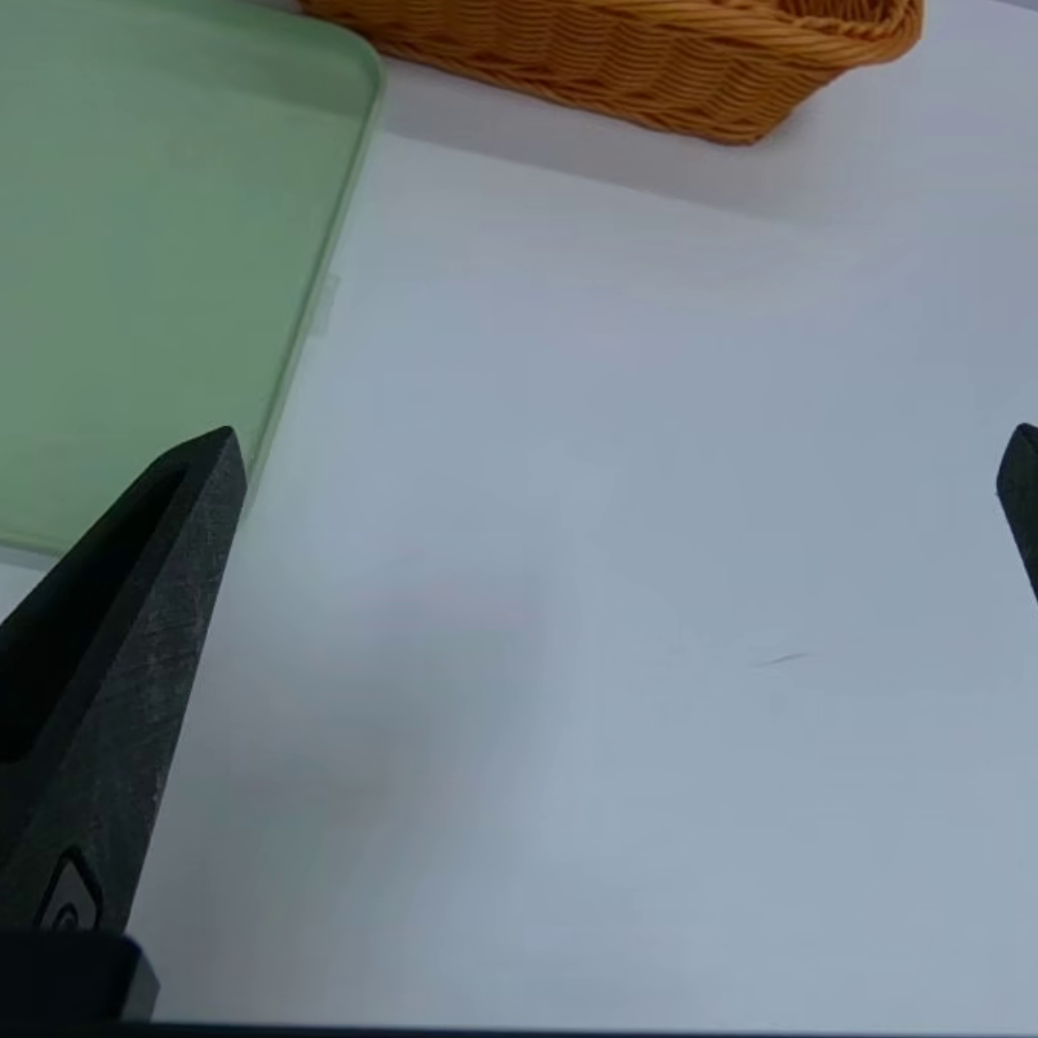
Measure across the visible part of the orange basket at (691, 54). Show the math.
Physical size ≈ 22.7 cm
Edges: (374, 43), (912, 43)
Apparent size = 912 − 374 = 538 px
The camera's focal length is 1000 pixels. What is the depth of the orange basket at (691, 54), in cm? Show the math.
Depth = focal length × physical size ÷ apparent size = 1000 × 22.7 ÷ 538 = 42.2 cm
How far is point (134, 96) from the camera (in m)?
0.414
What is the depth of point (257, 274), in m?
0.385
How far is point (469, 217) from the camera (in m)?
0.417
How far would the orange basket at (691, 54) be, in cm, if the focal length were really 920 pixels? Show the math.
Depth = focal length × physical size ÷ apparent size = 920 × 22.7 ÷ 538 = 38.8 cm
